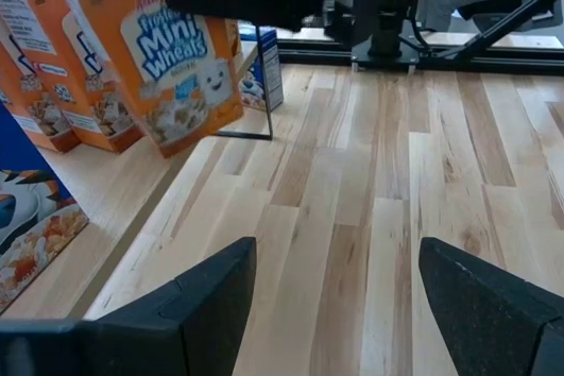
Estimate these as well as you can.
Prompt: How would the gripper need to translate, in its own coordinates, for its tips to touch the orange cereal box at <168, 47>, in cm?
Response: left by 9.8; up by 6.9; forward by 12.9

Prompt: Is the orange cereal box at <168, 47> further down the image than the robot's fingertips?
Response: no

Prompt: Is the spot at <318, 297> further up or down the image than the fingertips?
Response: down

